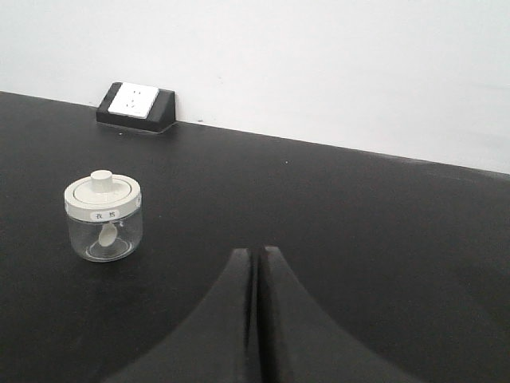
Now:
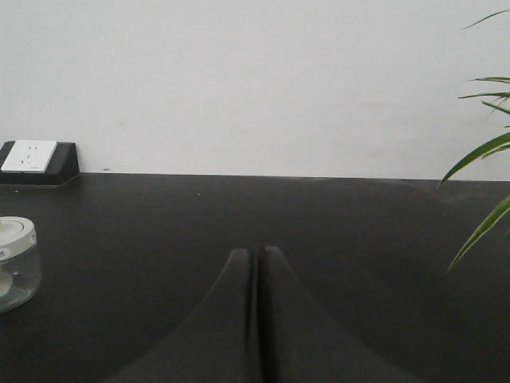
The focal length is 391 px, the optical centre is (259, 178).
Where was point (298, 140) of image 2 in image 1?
[400, 117]
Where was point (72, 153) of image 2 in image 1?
[171, 102]
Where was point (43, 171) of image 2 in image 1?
[145, 117]
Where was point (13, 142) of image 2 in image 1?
[120, 84]
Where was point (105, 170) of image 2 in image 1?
[199, 121]
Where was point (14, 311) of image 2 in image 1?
[117, 262]
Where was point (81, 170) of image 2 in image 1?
[177, 118]
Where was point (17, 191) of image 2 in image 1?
[121, 134]
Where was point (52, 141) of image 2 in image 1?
[155, 88]
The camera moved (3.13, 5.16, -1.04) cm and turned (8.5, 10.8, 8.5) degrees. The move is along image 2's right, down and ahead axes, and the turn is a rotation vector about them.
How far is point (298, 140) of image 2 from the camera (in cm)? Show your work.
Same point in image 1: (400, 117)
Lens distortion: small
Corrected for the turn = (400, 117) rotated by (-8.5, -10.8, -8.5) degrees = (314, 163)
Shift in y = 163 - 140 = 23 px
Pixels from centre = 163 - 178 = -15 px
Depth = (focal length * move down - pixels from centre * move ahead) / shift = (391 * 5.16 - (-15) * (-1.04)) / 23 = (2017.56 - 15.6) / 23 = 2001.96 / 23 = 87.0 cm
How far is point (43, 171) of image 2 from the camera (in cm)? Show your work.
Same point in image 1: (145, 117)
Lens distortion: small
Corrected for the turn = (145, 117) rotated by (-8.5, -10.8, -8.5) degrees = (57, 197)
Shift in y = 197 - 171 = 26 px
Pixels from centre = 197 - 178 = 19 px
Depth = (focal length * move down - pixels from centre * move ahead) / shift = (391 * 5.16 - 19 * (-1.04)) / 26 = (2017.56 - (-19.76)) / 26 = 2037.32 / 26 = 78.4 cm
